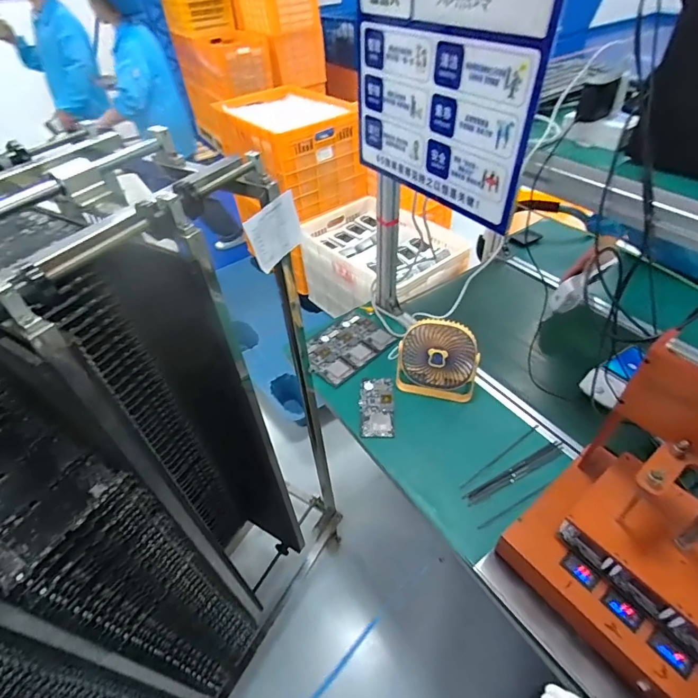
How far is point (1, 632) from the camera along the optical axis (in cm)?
47.2

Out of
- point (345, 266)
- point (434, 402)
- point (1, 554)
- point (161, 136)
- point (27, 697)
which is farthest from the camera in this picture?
point (345, 266)

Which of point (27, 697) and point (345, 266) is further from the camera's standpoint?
point (345, 266)

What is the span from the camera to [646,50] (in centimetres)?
53.6

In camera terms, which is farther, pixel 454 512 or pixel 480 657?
pixel 480 657

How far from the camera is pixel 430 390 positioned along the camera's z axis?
93.9 cm

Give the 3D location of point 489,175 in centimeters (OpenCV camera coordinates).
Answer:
(22.6, -28.0, 67.6)

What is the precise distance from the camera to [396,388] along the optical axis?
942 millimetres

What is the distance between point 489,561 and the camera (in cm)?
66.7

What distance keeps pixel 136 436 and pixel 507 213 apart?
0.635 metres

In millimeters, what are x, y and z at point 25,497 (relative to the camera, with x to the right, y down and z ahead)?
(-407, 187, 526)

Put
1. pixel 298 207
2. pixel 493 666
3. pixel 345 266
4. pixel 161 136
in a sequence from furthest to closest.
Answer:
pixel 298 207
pixel 345 266
pixel 493 666
pixel 161 136

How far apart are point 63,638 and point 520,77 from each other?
0.969 meters

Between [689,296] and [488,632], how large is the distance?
1.099 meters

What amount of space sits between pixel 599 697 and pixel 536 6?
87.9 cm

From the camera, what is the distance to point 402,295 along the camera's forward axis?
1.725 metres

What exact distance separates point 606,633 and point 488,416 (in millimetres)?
421

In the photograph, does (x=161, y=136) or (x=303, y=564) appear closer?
(x=161, y=136)

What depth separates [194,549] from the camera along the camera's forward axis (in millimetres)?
746

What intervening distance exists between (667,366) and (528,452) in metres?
0.379

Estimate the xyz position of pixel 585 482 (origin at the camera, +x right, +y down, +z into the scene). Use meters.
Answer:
(0.378, 0.214, 0.668)

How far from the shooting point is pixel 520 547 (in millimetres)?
614

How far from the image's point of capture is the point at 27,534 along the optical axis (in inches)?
19.40
